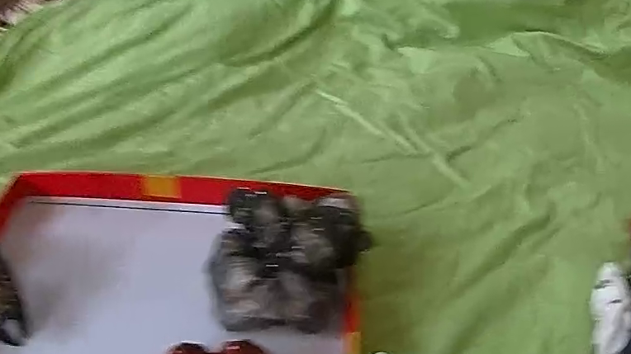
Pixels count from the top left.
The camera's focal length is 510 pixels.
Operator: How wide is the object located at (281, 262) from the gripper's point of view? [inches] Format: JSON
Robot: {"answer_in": 3.4}
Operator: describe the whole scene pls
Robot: Wrinkled light green fabric fills most of the view, with a shallow red-rimmed white box at the lower left. A bunched grey and black item sits at the box's right corner, and something dark red shows at the bottom edge. A black and white item is partly visible at the far right.
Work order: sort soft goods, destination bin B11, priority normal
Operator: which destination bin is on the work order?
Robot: Bin B11
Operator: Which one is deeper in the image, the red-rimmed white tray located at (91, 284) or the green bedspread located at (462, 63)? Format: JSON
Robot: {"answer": "green bedspread"}
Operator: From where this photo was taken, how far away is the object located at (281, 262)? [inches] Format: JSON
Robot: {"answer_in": 10.7}
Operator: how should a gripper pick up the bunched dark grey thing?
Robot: Close gently around its middle and lift straight up so it clears the rim.
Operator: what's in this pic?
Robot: A blurry view of a bunched dark grey item at the corner of a shallow white box with a red rim, on wrinkled green fabric.
